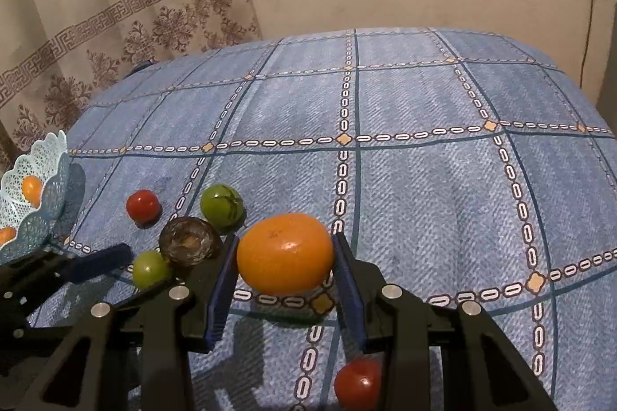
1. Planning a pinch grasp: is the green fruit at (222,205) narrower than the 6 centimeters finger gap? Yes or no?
yes
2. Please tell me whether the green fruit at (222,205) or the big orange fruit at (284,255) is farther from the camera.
the green fruit
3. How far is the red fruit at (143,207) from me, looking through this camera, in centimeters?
19.4 centimeters
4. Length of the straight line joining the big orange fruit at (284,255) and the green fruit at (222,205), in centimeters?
8.2 centimeters
